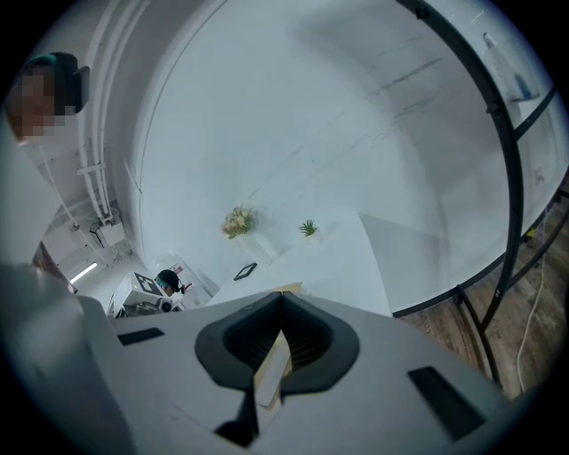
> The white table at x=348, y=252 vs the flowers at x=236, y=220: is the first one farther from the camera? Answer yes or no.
no
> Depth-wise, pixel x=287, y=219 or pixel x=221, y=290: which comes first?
pixel x=287, y=219
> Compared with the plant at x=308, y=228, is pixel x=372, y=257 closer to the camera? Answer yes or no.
yes
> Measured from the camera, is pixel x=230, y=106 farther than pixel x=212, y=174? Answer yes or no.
no
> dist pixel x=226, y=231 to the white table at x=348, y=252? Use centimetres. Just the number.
50.2
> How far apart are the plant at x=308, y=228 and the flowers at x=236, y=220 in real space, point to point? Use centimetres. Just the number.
31.8
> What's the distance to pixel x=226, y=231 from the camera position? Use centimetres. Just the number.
58.4
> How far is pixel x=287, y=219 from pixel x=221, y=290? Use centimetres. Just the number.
63.4
